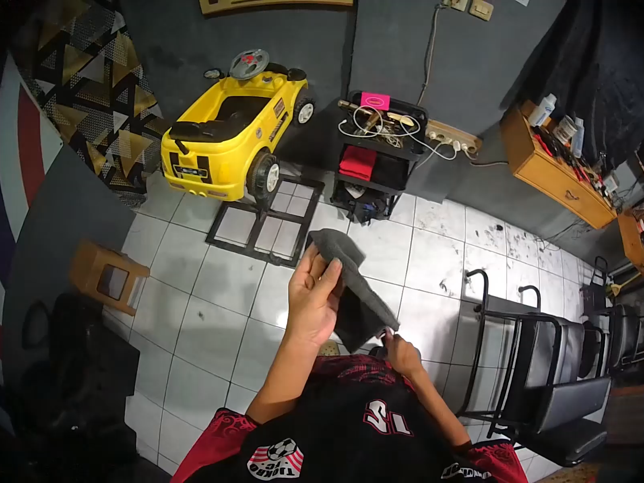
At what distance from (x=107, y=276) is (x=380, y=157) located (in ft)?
6.41

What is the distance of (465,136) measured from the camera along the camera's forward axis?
968 mm

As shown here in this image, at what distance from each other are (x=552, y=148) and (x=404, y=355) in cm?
95.1

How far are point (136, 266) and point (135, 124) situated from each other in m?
1.05

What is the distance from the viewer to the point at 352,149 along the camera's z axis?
47.24 inches

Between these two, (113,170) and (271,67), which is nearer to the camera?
(271,67)

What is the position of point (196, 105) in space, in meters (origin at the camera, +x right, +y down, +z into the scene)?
(-0.486, -0.527, 0.762)

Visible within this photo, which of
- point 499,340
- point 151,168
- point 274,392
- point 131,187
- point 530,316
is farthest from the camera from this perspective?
point 151,168

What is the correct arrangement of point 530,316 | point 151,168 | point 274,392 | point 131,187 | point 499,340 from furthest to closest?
point 151,168
point 131,187
point 499,340
point 530,316
point 274,392

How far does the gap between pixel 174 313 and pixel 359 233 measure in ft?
4.00

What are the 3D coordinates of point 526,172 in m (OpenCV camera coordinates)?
(0.822, -0.287, 0.713)

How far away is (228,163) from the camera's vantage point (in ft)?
2.15

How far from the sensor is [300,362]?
291mm

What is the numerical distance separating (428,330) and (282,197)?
1.19 meters

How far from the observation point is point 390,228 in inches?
56.74

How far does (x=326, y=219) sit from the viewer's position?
1.46m

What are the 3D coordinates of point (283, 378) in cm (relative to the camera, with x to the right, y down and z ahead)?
(-5.3, 18.4, 29.3)

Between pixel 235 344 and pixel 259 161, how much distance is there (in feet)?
3.19

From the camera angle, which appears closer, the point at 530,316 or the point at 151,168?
the point at 530,316

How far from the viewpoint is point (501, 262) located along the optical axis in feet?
4.52

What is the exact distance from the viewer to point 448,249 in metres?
1.41

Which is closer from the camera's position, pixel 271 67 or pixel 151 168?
pixel 271 67

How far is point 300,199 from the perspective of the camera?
1.52m
